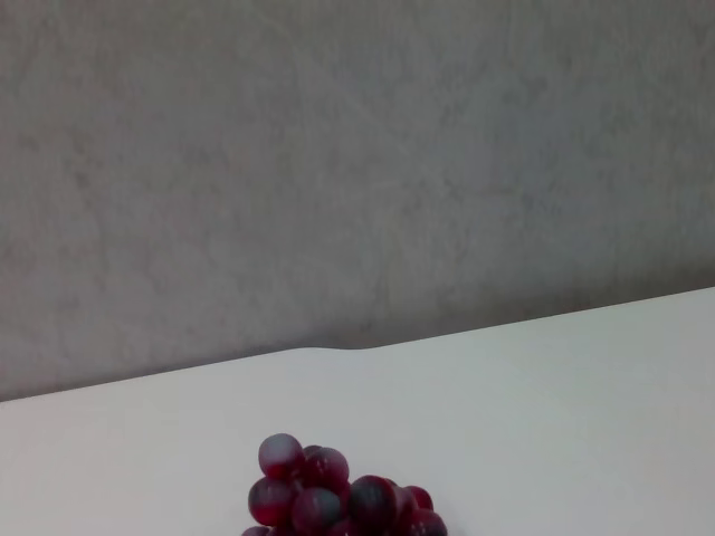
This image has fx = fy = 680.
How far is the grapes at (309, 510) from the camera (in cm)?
23.5
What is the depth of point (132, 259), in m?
0.484
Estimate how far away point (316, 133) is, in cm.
47.4
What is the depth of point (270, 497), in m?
0.243
